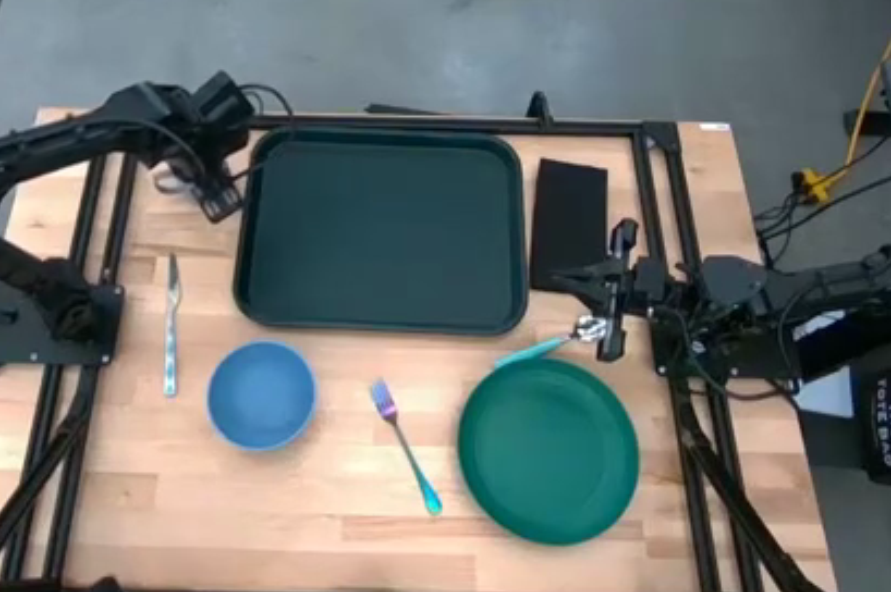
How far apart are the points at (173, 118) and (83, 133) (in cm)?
9.9
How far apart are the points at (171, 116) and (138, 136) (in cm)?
4.2
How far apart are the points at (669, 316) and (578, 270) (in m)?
0.12
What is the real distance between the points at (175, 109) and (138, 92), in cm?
4.6
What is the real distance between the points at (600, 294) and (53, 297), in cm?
69.6
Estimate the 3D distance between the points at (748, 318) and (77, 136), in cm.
79.2
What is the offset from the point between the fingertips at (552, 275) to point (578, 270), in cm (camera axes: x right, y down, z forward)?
3.1, -0.6, -1.0
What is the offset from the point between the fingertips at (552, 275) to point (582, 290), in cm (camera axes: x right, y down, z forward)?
3.3, 1.8, -2.0
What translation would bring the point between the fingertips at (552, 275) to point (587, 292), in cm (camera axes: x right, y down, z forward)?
3.8, 2.1, -2.2
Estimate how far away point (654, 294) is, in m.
0.80
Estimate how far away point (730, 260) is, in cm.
79.5
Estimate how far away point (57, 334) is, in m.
0.94
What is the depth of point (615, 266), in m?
0.88
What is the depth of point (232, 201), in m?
0.95
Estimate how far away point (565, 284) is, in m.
0.88
